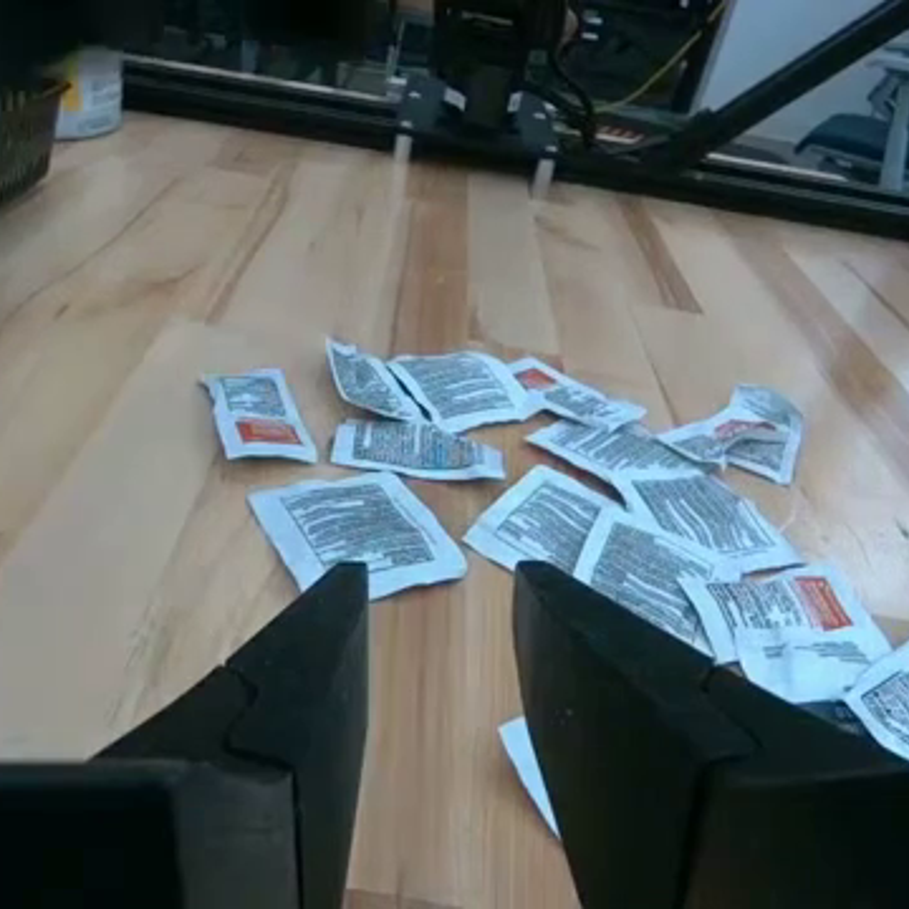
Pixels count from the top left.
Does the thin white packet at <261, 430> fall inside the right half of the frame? No.
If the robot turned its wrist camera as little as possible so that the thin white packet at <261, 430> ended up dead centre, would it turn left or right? Left.
